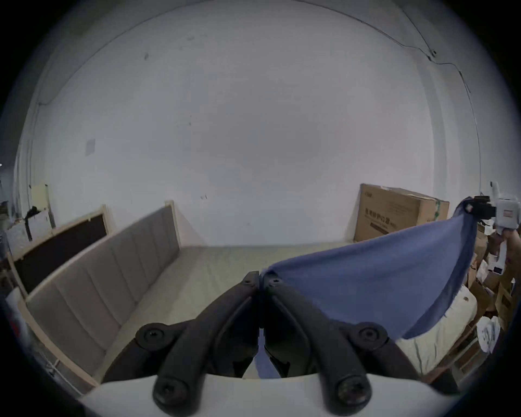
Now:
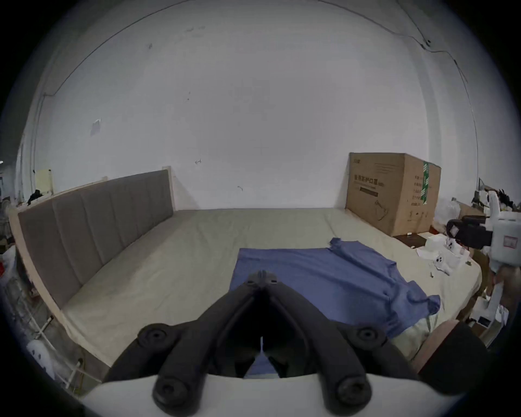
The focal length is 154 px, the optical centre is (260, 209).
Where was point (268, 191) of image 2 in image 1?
[278, 228]
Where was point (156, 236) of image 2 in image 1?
[167, 286]
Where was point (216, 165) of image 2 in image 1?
[223, 201]
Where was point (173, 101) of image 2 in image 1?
[172, 126]
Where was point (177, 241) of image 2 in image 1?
[192, 296]
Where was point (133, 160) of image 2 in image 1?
[131, 189]
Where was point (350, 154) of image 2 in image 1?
[361, 185]
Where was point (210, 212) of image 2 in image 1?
[219, 251]
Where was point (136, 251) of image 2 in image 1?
[152, 308]
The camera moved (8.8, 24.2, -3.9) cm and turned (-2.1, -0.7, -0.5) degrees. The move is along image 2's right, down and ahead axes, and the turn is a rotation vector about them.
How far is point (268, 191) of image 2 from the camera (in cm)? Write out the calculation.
Same point in image 1: (278, 228)
Lens distortion: small
Corrected for the turn = (278, 228) rotated by (2.1, 0.7, 0.5) degrees = (280, 222)
Parallax in y = 222 − 191 = 31 px
Pixels from centre = 222 − 209 = 13 px
Depth = (focal length × move down − pixels from centre × move ahead) ÷ parallax = (154 × 24.2 − 13 × (-3.9)) ÷ 31 = (3726.8 − (-50.7)) ÷ 31 = 3777.5 ÷ 31 = 121.9 cm
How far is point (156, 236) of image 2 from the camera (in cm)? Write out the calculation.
Same point in image 1: (167, 286)
Lens distortion: too large to triangulate
Estimated depth ≈ 73.7 cm
